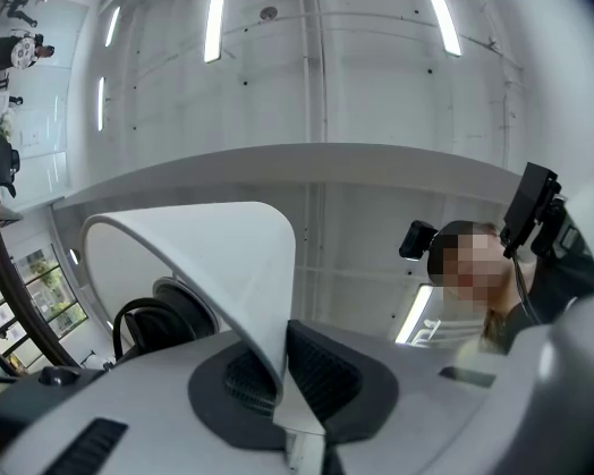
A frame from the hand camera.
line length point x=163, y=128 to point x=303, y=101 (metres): 2.7
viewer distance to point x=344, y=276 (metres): 2.5
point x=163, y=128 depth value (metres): 2.4
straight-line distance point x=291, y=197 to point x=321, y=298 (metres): 1.7
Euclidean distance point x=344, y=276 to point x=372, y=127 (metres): 2.1
